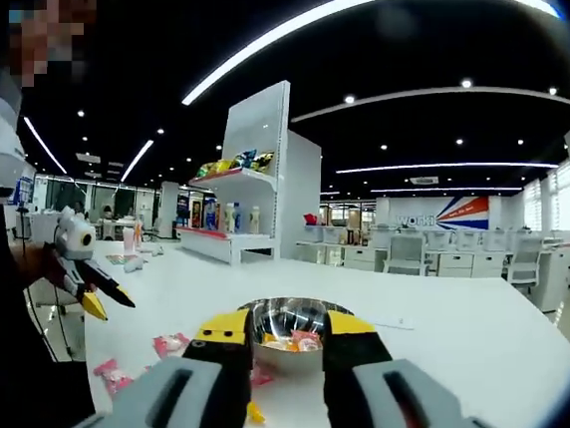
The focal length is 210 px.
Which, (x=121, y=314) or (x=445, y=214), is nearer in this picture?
(x=121, y=314)

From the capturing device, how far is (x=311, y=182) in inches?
146.19

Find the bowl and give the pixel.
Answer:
(289, 307)

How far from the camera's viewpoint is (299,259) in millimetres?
3203

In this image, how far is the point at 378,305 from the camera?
0.557 meters

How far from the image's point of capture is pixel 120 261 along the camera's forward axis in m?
0.791

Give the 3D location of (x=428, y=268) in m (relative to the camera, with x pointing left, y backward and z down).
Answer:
(-1.598, -1.892, 0.617)

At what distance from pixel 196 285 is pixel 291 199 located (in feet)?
8.643

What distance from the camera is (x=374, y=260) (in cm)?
225.5

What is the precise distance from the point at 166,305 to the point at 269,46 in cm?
208.3

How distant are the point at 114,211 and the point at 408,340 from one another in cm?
785.5

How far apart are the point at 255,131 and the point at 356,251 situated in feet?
5.822

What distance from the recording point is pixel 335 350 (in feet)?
0.234

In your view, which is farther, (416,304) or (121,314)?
(416,304)

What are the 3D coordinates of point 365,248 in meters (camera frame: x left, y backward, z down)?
(-0.945, -2.341, 0.414)

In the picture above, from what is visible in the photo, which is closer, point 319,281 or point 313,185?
point 319,281

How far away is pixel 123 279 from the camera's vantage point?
0.574 meters

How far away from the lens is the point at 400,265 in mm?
2013
